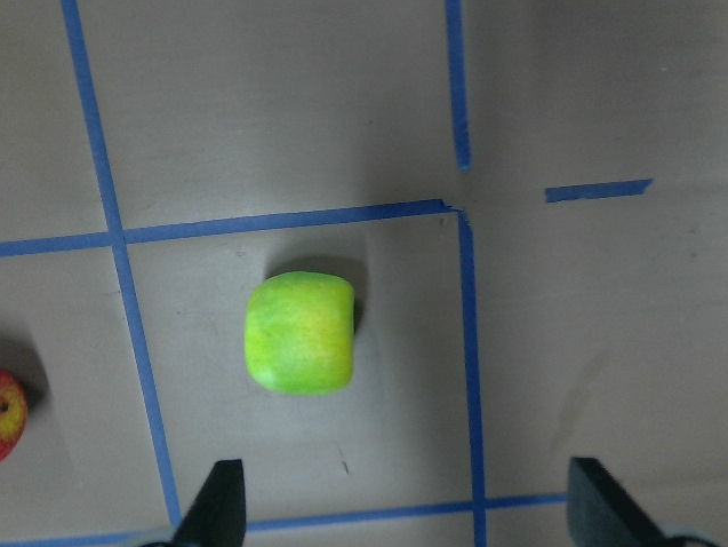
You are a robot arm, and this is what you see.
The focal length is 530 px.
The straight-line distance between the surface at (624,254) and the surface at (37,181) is 405 mm.
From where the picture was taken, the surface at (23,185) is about 354 mm away.
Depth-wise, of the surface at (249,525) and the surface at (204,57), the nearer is the surface at (204,57).
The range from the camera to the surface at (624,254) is 371 mm.
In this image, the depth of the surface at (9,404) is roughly 356 mm.
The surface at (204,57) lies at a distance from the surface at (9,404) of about 264 mm.
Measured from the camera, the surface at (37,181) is 353 mm away.
